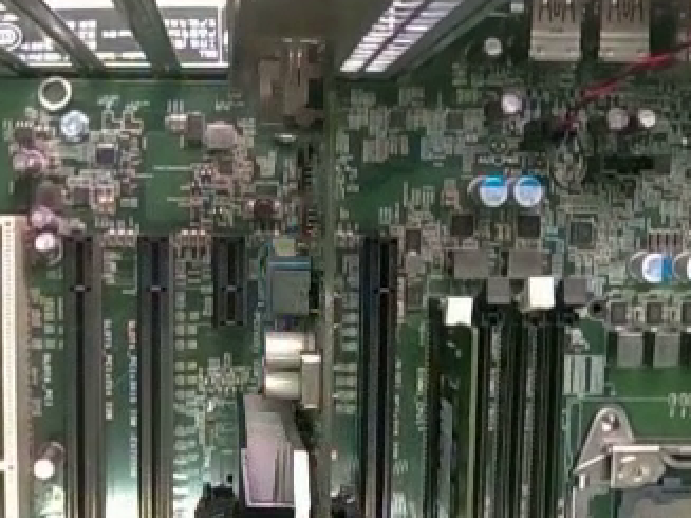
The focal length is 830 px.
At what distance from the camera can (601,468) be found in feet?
0.81

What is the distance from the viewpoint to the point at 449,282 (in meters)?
0.24

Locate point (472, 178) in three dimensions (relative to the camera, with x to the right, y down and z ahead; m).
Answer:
(0.035, -0.022, 0.238)

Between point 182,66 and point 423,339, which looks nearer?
point 182,66

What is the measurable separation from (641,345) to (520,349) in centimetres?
3.3

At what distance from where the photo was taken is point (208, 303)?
9.06 inches

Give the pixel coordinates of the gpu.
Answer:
(279, 466)

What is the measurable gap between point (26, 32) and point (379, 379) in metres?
0.13

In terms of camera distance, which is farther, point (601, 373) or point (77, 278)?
point (601, 373)

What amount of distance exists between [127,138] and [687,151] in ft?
0.51

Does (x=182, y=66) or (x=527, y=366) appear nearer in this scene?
(x=182, y=66)

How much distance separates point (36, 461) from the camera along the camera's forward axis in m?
0.22

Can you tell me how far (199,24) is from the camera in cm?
17.2

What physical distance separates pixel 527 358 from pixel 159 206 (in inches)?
4.33

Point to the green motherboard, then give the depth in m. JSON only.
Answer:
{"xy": [580, 172], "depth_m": 0.241}

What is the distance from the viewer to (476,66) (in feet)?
0.77

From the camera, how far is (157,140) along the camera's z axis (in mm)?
226

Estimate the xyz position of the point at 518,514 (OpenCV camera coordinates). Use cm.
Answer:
(4.9, 7.3, 24.3)

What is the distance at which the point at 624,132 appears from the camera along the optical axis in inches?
9.42
